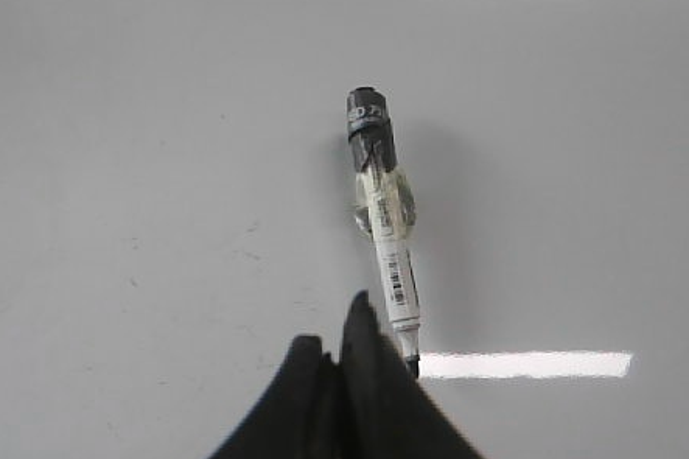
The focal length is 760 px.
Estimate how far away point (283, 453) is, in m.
0.08
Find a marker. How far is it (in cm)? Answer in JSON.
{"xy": [383, 207], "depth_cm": 35.0}
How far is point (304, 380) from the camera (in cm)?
10.3
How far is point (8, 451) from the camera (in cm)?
34.5
